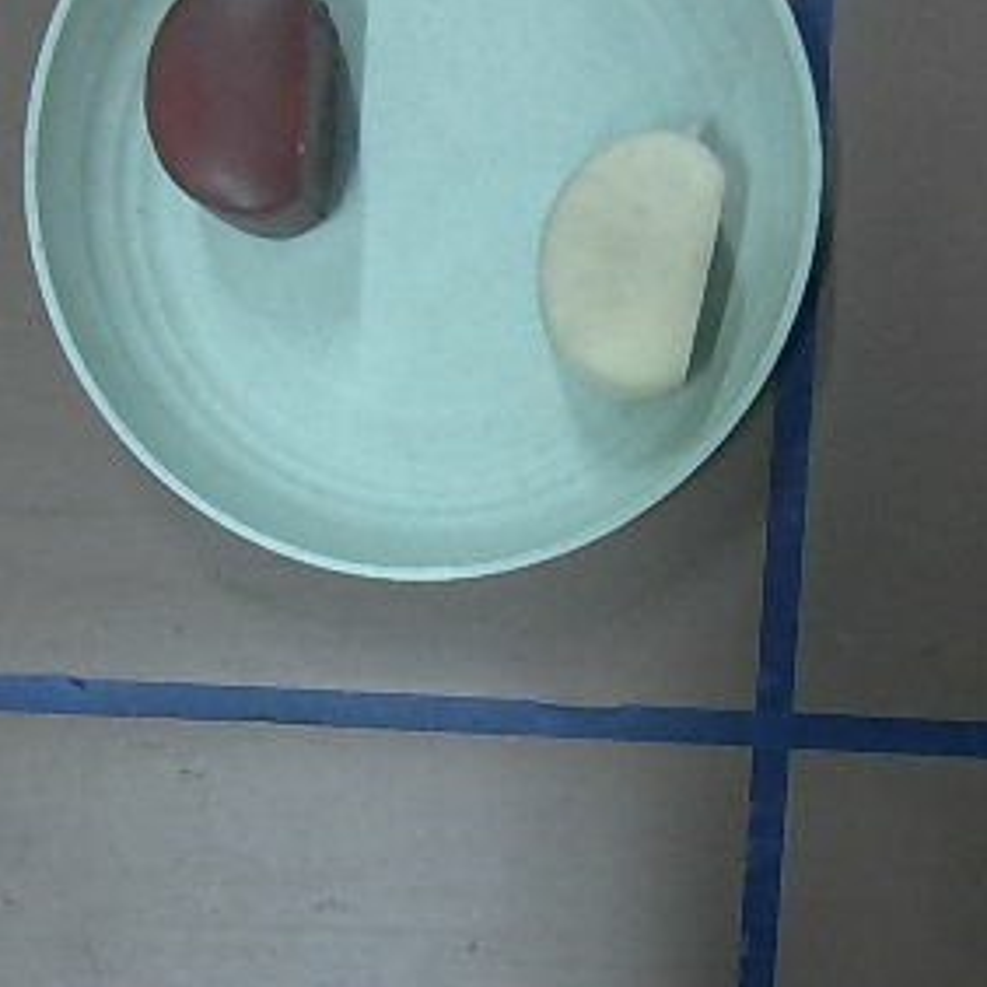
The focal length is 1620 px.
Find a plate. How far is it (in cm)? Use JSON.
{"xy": [351, 393], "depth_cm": 43.0}
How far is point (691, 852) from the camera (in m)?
0.441
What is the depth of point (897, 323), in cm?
42.6
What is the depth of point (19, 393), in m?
0.436
